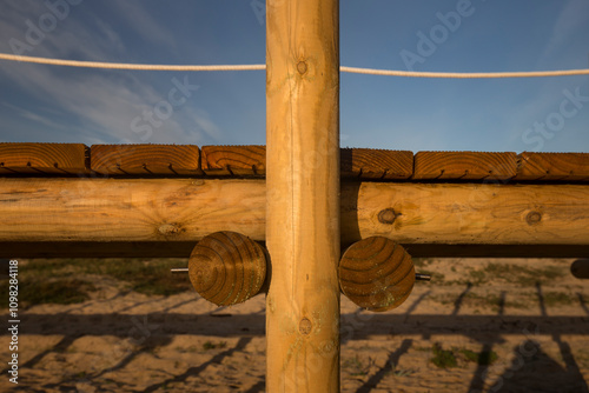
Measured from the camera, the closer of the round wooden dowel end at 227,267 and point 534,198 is the round wooden dowel end at 227,267.
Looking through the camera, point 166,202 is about 54.9 cm away.
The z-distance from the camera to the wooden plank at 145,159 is 53.6 cm.
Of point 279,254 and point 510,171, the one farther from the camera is point 510,171.
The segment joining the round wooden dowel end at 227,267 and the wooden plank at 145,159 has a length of 22.6 cm.
